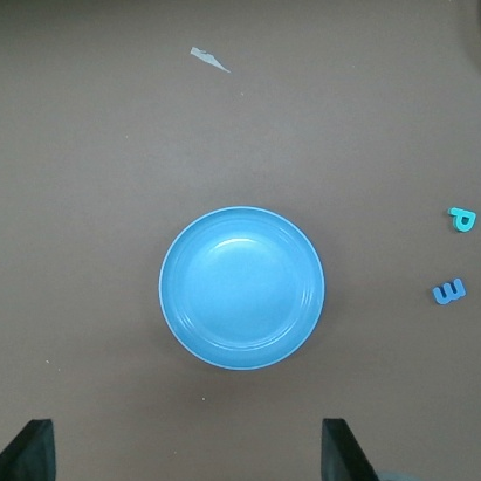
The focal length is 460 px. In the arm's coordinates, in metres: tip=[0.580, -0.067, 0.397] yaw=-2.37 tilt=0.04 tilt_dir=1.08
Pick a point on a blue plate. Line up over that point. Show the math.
Blue plate: pixel (241, 289)
Going straight down, the gripper lands at: (222, 275)
Offset right in the picture ~ 0.023 m
Offset up in the picture ~ -0.018 m
Picture right, in the arm's axes = (cos(yaw), sin(yaw)) = (cos(-2.37), sin(-2.37)) = (-0.717, -0.697)
Picture up, in the arm's axes = (-sin(yaw), cos(yaw)) = (0.697, -0.717)
Move = offset right * picture right + offset up * picture up = 0.023 * (-0.717, -0.697) + (-0.018) * (0.697, -0.717) = (-0.029, -0.003) m
Target = tip + move = (0.580, -0.067) + (-0.029, -0.003) = (0.551, -0.070) m
Length of the move = sqrt((-0.029)**2 + (-0.003)**2) = 0.029 m
Lined up to begin with (within 0.02 m)? 0.029 >= 0.02, so no
